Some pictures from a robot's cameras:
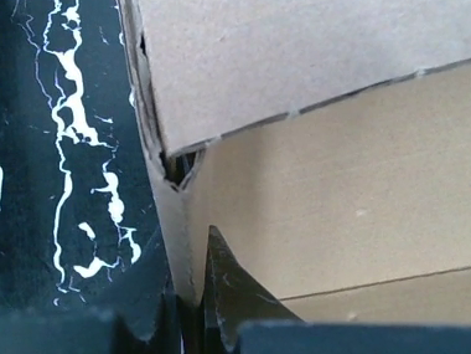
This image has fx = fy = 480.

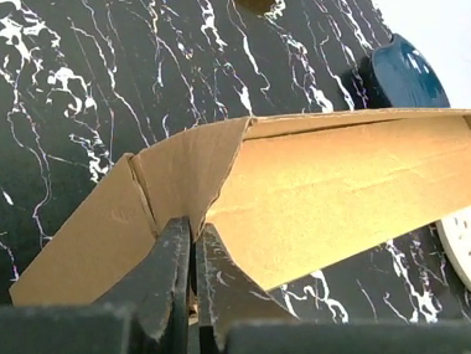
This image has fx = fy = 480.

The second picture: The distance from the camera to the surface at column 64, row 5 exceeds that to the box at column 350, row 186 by 17.7cm.
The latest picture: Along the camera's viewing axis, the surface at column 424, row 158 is 28.5cm out.
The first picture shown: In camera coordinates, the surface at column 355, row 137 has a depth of 16.5cm.
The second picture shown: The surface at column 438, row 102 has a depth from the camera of 70.5cm.
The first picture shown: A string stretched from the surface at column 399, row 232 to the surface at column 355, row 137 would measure 5.7cm.
